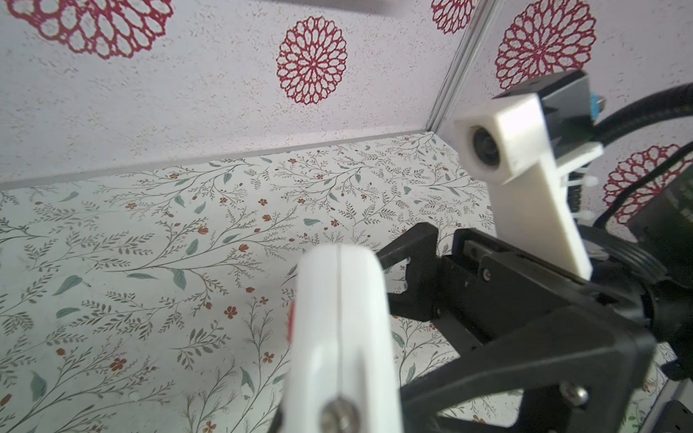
### Checking: how far is the surface at (242, 402) from my camera right now in cm? Leave out the unit.
31.7

### Which lies at the greater depth: the surface at (289, 148) or the surface at (557, 426)?
surface at (289, 148)

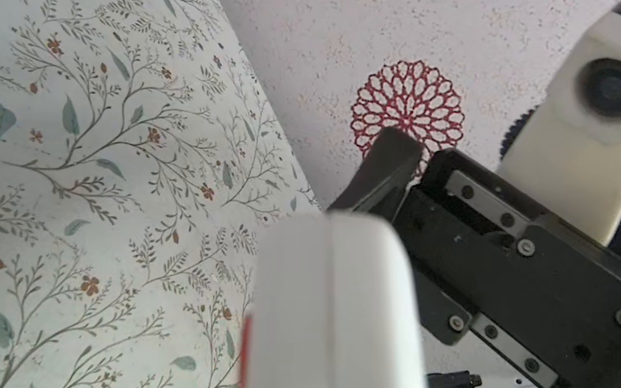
### Checking: how far is the surface at (577, 373) from my camera right now in cm? Leave out the unit.
19.3

### Which lies at the greater depth: the surface at (540, 291) or the surface at (304, 141)?
surface at (304, 141)

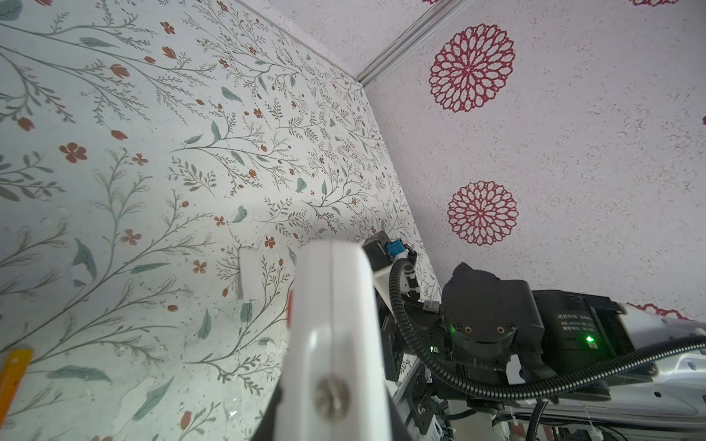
### Checking: how far is the surface at (64, 228) from my camera right now in cm? Leave out the unit.
19.0

### Which lies at the greater depth: the surface at (545, 253) or the surface at (479, 331)?
surface at (545, 253)

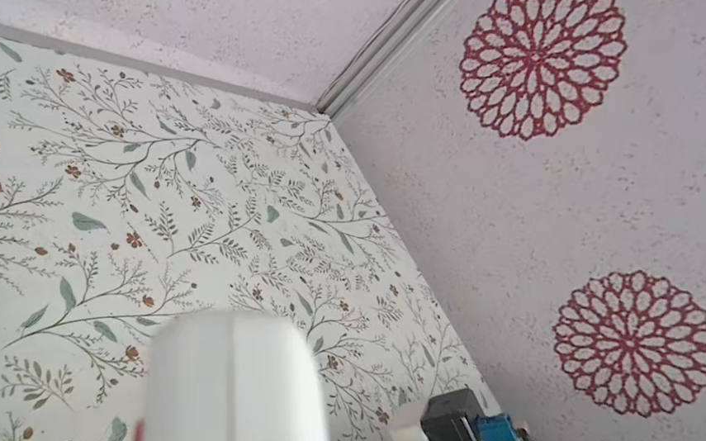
### Checking: how far is the surface at (25, 101) from my camera right now in cm? Leave out the unit.
47.5

### Which lies at the greater depth: the surface at (30, 225) or the surface at (335, 345)?
surface at (335, 345)

